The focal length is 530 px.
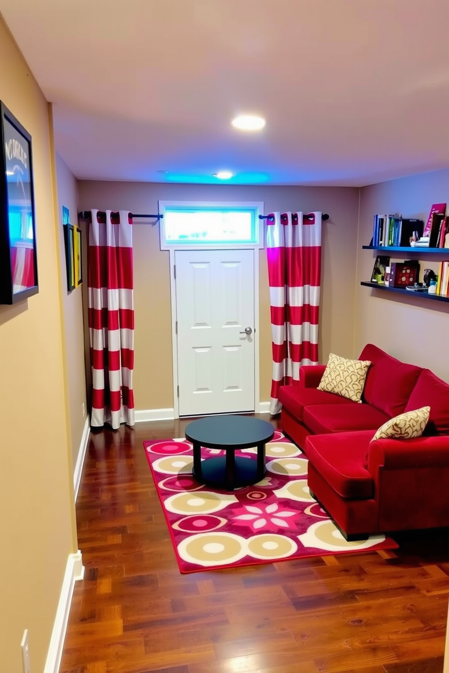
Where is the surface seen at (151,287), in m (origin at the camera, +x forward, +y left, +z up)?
(5.39, 0.74, 0.50)

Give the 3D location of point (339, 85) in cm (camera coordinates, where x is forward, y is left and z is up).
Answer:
(211, -46, 101)

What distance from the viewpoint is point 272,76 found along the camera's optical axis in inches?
78.2

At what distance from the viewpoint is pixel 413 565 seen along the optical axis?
3.00m

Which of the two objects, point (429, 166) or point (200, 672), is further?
point (429, 166)

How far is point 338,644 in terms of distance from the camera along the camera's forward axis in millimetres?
2393

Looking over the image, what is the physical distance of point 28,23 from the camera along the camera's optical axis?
1.57m

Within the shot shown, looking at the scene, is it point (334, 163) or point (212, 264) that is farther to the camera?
point (212, 264)

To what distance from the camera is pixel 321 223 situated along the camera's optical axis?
5.61 meters

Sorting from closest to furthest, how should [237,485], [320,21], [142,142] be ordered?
1. [320,21]
2. [142,142]
3. [237,485]

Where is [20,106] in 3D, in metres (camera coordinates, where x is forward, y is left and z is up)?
(1.82, 0.71, 0.80)

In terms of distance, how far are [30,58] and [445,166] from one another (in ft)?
10.7

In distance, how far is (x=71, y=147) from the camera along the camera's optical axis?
338 cm

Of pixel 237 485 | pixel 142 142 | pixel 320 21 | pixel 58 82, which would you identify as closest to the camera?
pixel 320 21

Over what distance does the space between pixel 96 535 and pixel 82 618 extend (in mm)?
790

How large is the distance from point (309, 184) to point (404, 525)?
3481mm

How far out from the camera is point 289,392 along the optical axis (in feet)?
16.1

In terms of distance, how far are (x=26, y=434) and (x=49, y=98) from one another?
4.87ft

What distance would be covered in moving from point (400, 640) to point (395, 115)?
8.15 ft

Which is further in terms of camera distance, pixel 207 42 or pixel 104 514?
pixel 104 514

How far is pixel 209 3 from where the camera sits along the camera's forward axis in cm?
143

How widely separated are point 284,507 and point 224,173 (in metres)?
2.79

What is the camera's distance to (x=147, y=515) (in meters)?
3.59
